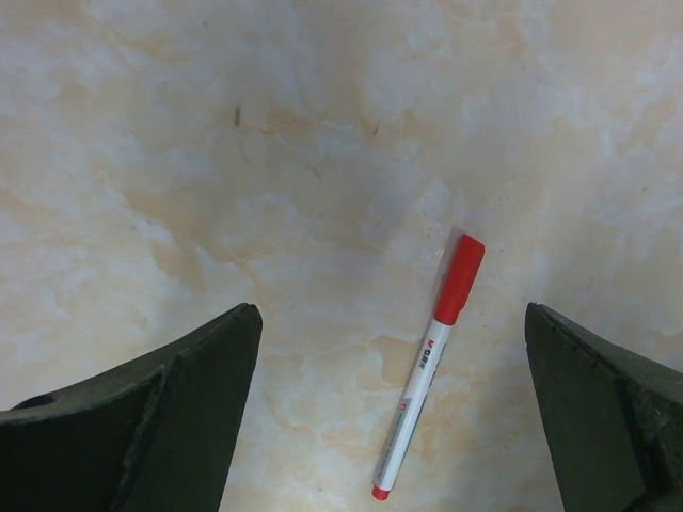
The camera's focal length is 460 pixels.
Of the spot at pixel (334, 485) and the spot at pixel (109, 466), the camera is closer to the spot at pixel (109, 466).
The red marker @ (430, 368) lies at roughly 21.4 centimeters from the camera.
Of the tabletop @ (143, 161) and the spot at pixel (75, 431), nearest the camera position is the spot at pixel (75, 431).
